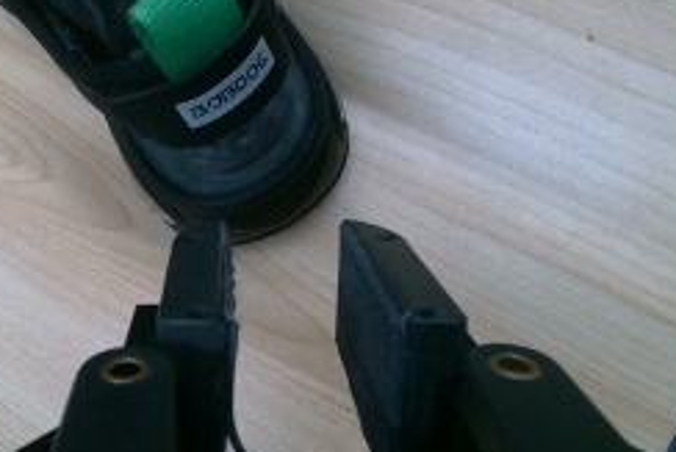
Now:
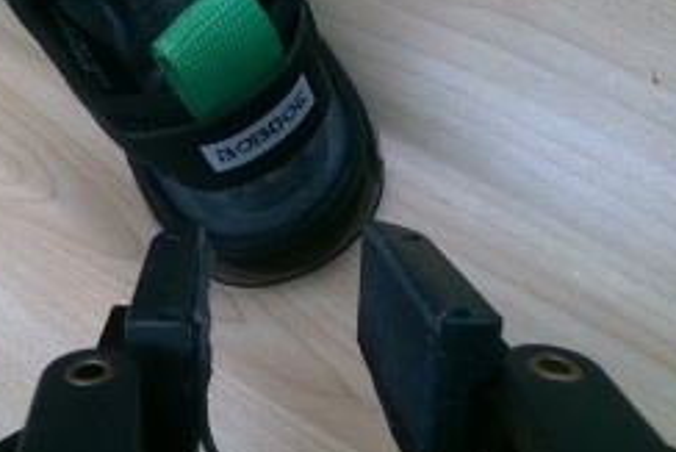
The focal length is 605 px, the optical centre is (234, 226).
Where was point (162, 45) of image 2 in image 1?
[135, 12]
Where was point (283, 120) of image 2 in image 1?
[247, 78]
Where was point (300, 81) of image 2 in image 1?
[260, 42]
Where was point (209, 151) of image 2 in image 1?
[182, 109]
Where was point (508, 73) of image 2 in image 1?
[458, 38]
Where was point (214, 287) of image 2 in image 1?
hidden
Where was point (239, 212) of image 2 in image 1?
[217, 173]
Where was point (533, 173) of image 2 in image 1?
[485, 128]
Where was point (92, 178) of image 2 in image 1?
[81, 158]
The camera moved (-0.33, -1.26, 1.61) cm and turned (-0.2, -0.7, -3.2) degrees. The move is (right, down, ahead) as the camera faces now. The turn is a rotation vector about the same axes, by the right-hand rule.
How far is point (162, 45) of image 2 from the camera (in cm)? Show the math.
Match in image 1: (135, 12)
Lens distortion: small
With the camera's turn undone = (135, 12) rotated by (0.2, 0.7, 3.2) degrees = (155, 5)
Shift in y = 5 − 45 = -40 px
Pixels from centre = 5 − 226 = -221 px
Depth = (focal length × move down − pixels from centre × move ahead) / shift = (605 × (-1.26) − (-221) × 1.61) / (-40) = (-762.3 − (-355.81)) / (-40) = -406.49 / (-40) = 10.2 cm
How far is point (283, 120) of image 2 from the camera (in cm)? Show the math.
Match in image 1: (247, 78)
Lens distortion: small
With the camera's turn undone = (247, 78) rotated by (0.2, 0.7, 3.2) degrees = (263, 77)
Shift in y = 77 − 120 = -43 px
Pixels from centre = 77 − 226 = -149 px
Depth = (focal length × move down − pixels from centre × move ahead) / shift = (605 × (-1.26) − (-149) × 1.61) / (-43) = (-762.3 − (-239.89)) / (-43) = -522.41 / (-43) = 12.1 cm
